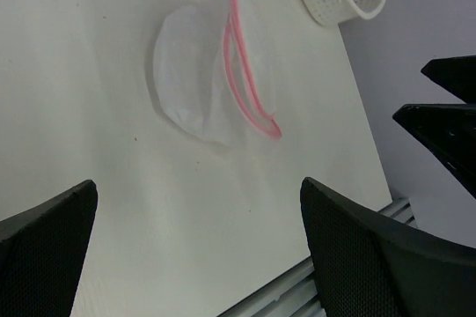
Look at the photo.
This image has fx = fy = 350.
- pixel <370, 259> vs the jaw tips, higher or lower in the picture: lower
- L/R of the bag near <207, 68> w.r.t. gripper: right
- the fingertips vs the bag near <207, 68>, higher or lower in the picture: lower
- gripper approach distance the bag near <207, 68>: 283 millimetres
